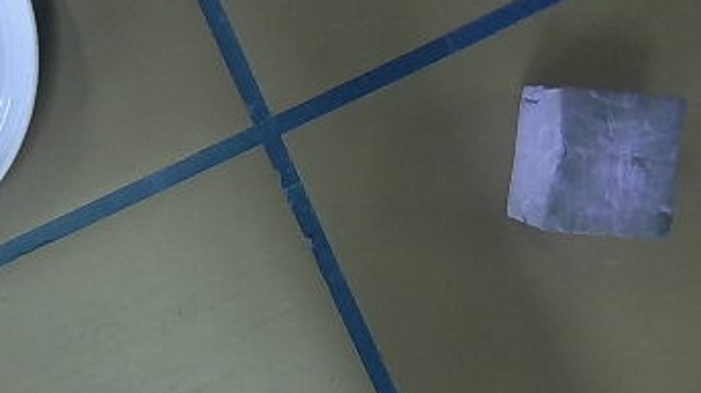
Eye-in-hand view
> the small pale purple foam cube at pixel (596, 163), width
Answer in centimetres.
Best guess: 7.4 cm.
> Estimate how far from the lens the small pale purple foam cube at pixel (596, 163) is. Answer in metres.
0.412 m, roughly.
